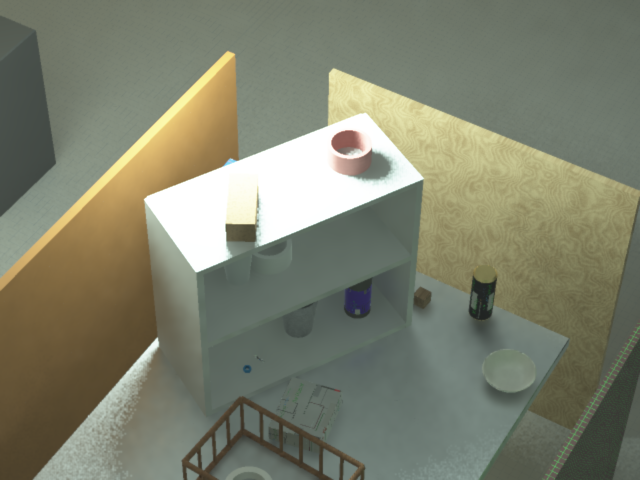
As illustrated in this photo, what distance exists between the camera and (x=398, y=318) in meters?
3.502

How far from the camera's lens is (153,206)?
311.5 cm

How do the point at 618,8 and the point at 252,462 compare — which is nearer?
the point at 252,462

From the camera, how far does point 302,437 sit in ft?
10.394

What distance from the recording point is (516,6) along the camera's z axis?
17.660 feet

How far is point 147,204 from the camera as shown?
312.2 centimetres

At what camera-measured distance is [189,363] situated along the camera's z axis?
3285 mm

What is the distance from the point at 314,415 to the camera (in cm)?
328.2

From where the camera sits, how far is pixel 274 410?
3.343 m

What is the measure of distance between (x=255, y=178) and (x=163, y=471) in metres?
0.638

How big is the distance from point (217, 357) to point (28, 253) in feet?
1.769

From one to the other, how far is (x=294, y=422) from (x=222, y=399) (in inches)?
6.87

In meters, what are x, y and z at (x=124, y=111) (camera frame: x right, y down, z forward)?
(-0.618, -0.406, 4.995)

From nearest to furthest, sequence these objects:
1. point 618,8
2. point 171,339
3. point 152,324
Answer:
point 171,339
point 152,324
point 618,8

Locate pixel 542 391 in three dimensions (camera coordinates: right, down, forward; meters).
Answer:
(0.580, 0.395, 4.121)

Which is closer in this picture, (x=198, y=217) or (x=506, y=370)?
(x=198, y=217)

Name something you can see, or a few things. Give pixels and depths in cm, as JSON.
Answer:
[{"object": "box", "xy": [242, 207], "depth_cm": 304.7}, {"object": "block", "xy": [422, 297], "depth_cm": 352.5}]

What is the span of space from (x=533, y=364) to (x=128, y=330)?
908 millimetres
